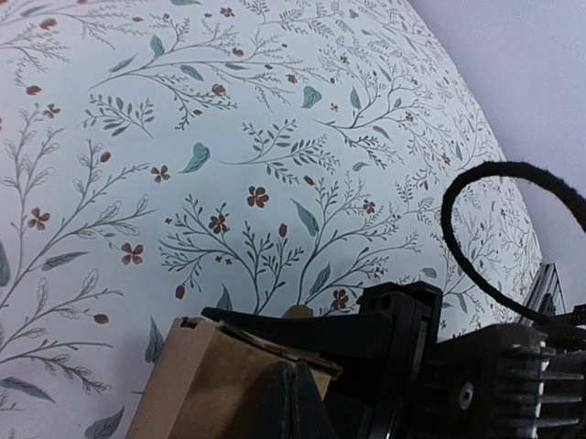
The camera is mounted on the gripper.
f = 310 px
The spot at (231, 222) is less than 40 centimetres from camera, true? Answer yes or no.
Answer:
Yes
How far is the spot at (172, 298) away from the spot at (494, 61) (cm)? Spell it out.
Answer:
Seventy-one centimetres
Assess if the spot at (332, 76) is at a larger distance from the camera than the spot at (115, 405). Answer yes or no.
Answer:
Yes
Who is nearer to the camera, the spot at (172, 298) or the spot at (494, 61)?
Answer:
The spot at (172, 298)
The spot at (437, 176) is how far from the camera (cm)? Spell it out.
Answer:
Thirty-four centimetres
I'd like to know the distance between the spot at (437, 176) and the spot at (332, 76). Give it in cm. Spell it out.
Answer:
Seventeen centimetres
